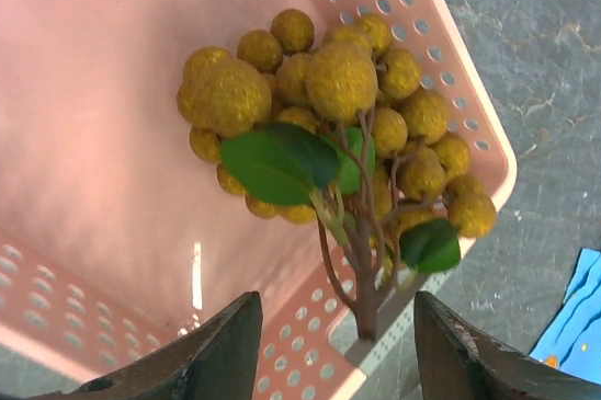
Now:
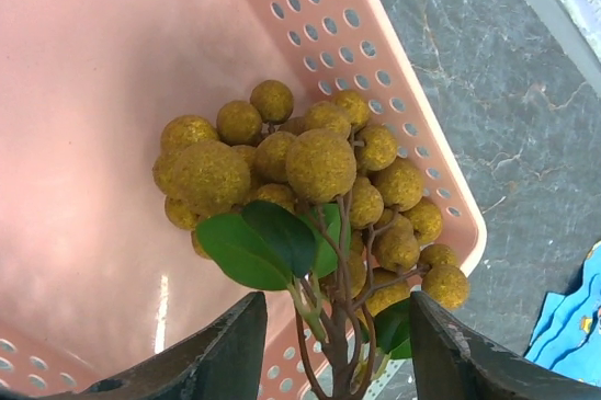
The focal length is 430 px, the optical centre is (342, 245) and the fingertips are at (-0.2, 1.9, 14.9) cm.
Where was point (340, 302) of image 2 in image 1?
[363, 212]
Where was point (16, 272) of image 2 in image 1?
[51, 206]
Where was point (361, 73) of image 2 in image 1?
out of view
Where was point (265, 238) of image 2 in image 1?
[286, 149]
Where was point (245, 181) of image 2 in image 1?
[266, 99]
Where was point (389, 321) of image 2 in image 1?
[415, 240]
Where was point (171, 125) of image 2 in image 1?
[193, 56]
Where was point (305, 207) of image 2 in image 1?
[327, 128]
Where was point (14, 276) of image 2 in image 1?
[49, 211]
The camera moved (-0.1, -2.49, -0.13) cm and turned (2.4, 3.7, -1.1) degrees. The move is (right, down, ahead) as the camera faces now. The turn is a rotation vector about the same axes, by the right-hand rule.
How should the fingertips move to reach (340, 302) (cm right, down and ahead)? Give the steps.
Match in image 1: (363, 212)
Lens distortion: small
Without the rotation = (363, 212) rotated by (-2.4, -3.7, 1.1) degrees = (336, 230)
Parallax in y = 230 - 302 = -72 px
Pixels from centre = 230 - 245 = -15 px
Depth = (focal length * move down - pixels from centre * move ahead) / parallax = (430 * (-2.49) - (-15) * (-0.13)) / (-72) = (-1070.7 - 1.95) / (-72) = -1072.65 / (-72) = 14.9 cm
Right of the camera = (x - centre x) * depth / focal length = (340 - 342) * 14.9 / 430 = -0.1 cm
Down from the camera = (y - centre y) * depth / focal length = (302 - 245) * 14.9 / 430 = 2.0 cm
From the fingertips = (right, down, depth) - fingertips = (-0.1, 2.0, 14.9) - (-0.2, 1.9, 14.9) = (0.1, 0.1, 0.0) cm
Is that point where the fingertips would close? yes
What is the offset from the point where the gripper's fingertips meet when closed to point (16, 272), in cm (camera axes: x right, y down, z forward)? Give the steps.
Match in image 1: (51, 206)
Lens distortion: small
Without the rotation = (51, 206) rotated by (-2.4, -3.7, 1.1) degrees = (10, 217)
Parallax in y = 217 - 272 = -55 px
Pixels from centre = 217 - 245 = -28 px
Depth = (focal length * move down - pixels from centre * move ahead) / parallax = (430 * (-2.49) - (-28) * (-0.13)) / (-55) = (-1070.7 - 3.64) / (-55) = -1074.34 / (-55) = 19.5 cm
Right of the camera: about -15.0 cm
Down from the camera: about 1.2 cm
From the fingertips = (right, down, depth) - fingertips = (-15.0, 1.2, 19.5) - (-0.2, 1.9, 14.9) = (-14.8, -0.7, 4.6) cm
Is that point where the fingertips would close? no
